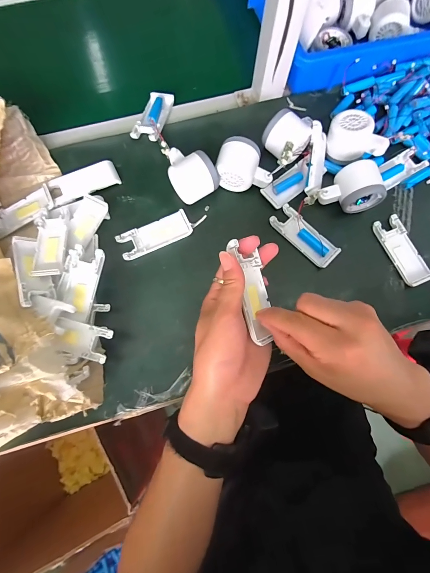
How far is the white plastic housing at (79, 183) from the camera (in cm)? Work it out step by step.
Endpoints: (50, 194), (116, 170)
Real span ≈ 10.4 cm
Span in the image = √((116 - 50)² + (194 - 170)²) = 70 px
Focal length ≈ 280 px
Depth = focal length × real span / span in the image = 280 × 10.4 / 70 = 41.6 cm
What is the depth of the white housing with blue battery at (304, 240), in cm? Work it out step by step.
Endpoints: (272, 216), (329, 264)
Real span ≈ 10.8 cm
Span in the image = √((329 - 272)² + (264 - 216)²) = 75 px
Depth = focal length × real span / span in the image = 280 × 10.8 / 75 = 40.3 cm
